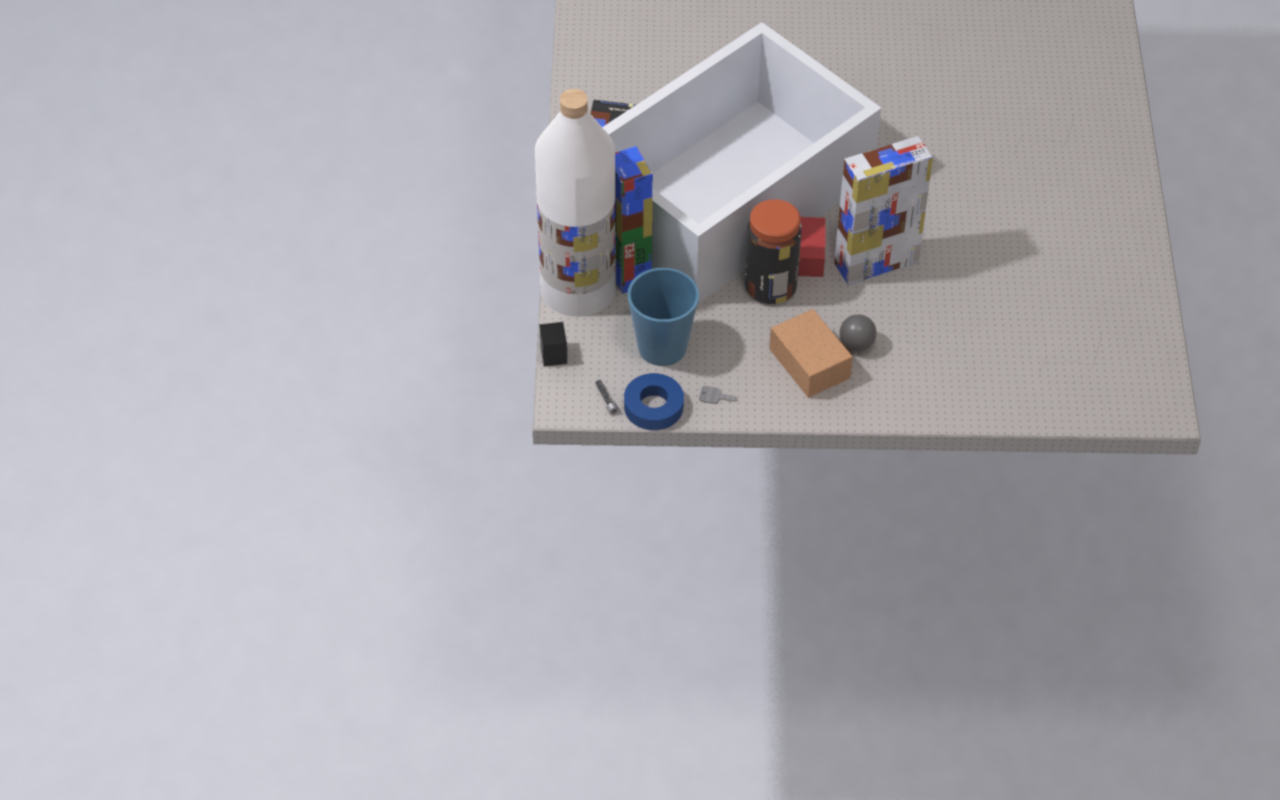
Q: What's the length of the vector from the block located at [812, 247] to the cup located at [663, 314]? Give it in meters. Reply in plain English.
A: The vector from the block located at [812, 247] to the cup located at [663, 314] has a length of 0.20 meters.
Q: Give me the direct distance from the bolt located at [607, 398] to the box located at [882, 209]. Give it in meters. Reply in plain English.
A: The real-world distance between the bolt located at [607, 398] and the box located at [882, 209] is approximately 0.38 meters.
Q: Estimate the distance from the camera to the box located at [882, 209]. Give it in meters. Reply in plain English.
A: Measured from the camera, the box located at [882, 209] is 2.89 meters away.
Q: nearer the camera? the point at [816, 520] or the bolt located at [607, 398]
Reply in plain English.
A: Looking at the point at [816, 520] and the bolt located at [607, 398], what sits nearer the lens is the bolt located at [607, 398].
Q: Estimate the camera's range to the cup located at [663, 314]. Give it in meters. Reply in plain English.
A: The estimated depth of the cup located at [663, 314] from the camera is 2.91 meters.
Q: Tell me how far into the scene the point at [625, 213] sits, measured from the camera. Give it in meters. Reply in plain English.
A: Measured from the camera, the point at [625, 213] is 2.86 meters away.
